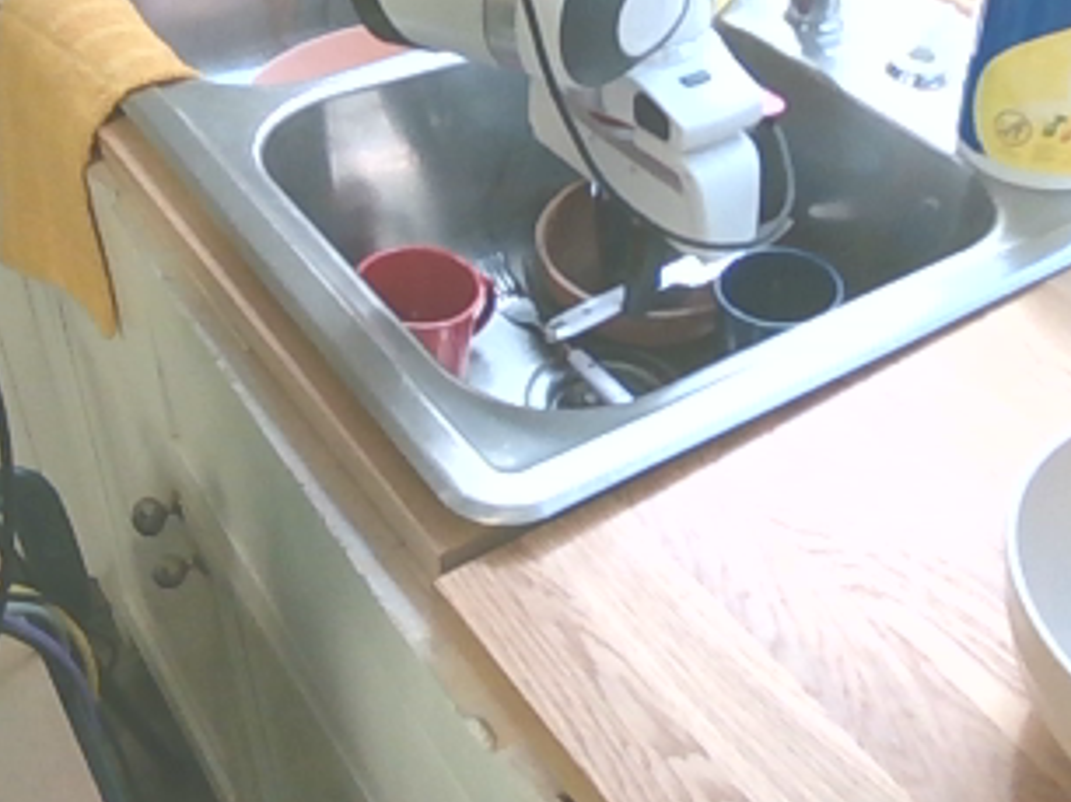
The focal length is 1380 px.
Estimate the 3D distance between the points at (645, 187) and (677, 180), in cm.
3.3
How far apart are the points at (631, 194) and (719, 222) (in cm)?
8.1
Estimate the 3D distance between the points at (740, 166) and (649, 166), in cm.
6.6
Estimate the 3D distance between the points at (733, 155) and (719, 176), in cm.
1.6
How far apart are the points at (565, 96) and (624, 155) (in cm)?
7.1
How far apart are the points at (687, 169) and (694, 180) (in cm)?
0.7
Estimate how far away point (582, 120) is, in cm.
88.6
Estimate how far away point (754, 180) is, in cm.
80.2
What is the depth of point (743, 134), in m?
0.802
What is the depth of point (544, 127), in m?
0.934
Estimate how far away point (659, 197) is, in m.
0.836
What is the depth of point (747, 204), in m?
0.806
